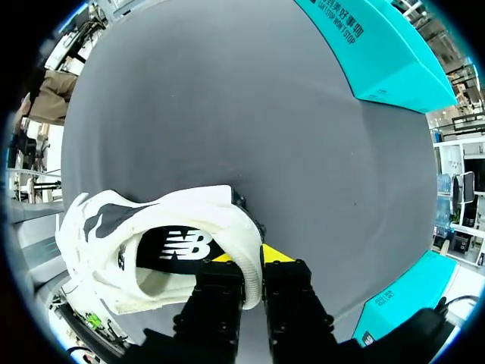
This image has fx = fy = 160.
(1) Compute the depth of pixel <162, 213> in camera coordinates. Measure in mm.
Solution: 88 mm
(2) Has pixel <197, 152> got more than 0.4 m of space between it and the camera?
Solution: nope
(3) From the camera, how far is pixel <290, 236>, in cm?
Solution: 19.2 cm
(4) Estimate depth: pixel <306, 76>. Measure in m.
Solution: 0.182 m
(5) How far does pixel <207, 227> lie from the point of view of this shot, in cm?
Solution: 9.0 cm
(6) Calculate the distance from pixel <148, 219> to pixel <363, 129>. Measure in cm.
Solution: 27.8 cm
